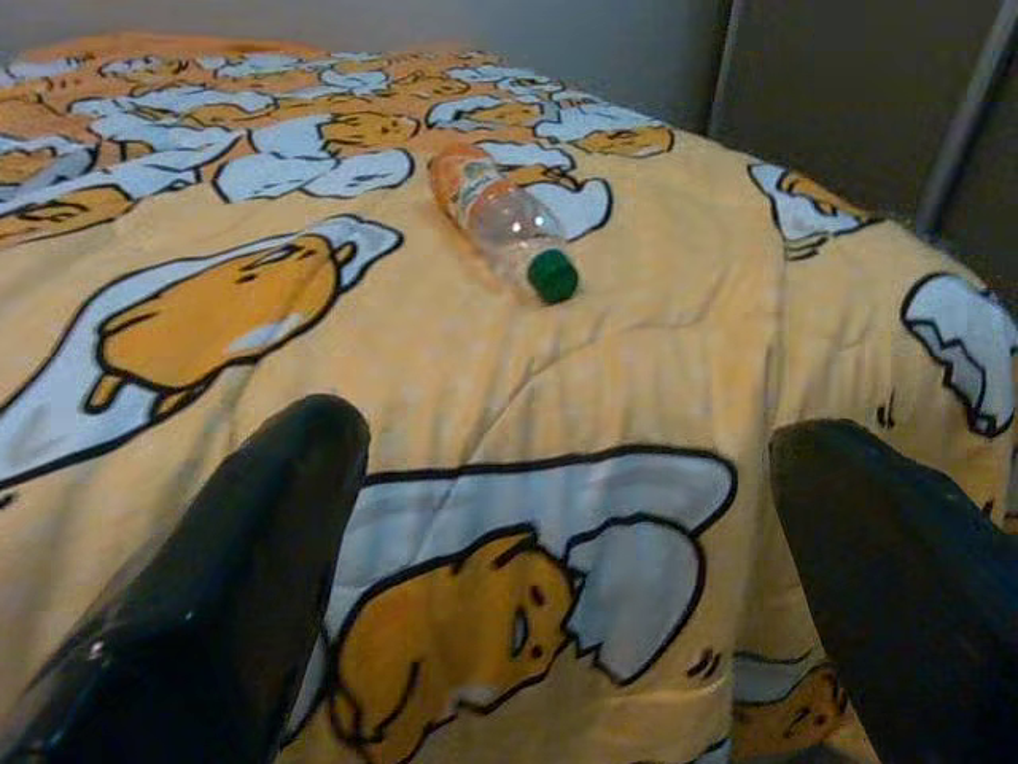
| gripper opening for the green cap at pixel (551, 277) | 2.7 cm |
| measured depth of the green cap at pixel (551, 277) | 38.7 cm |
